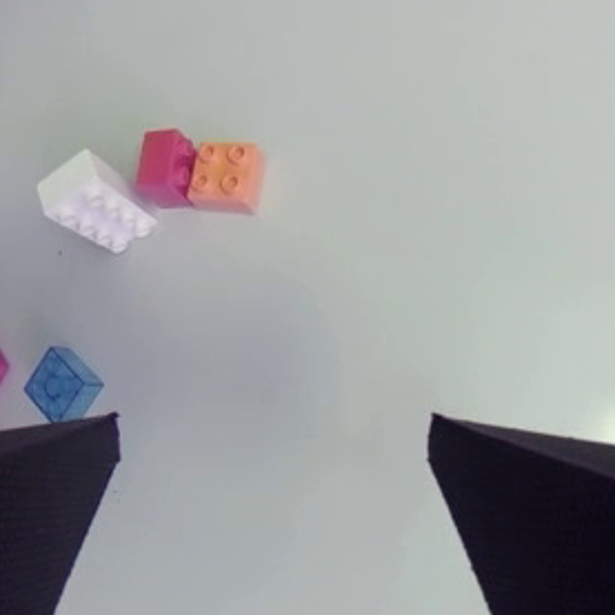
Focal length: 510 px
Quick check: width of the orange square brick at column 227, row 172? 0.034 meters
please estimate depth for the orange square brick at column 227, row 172 0.240 meters
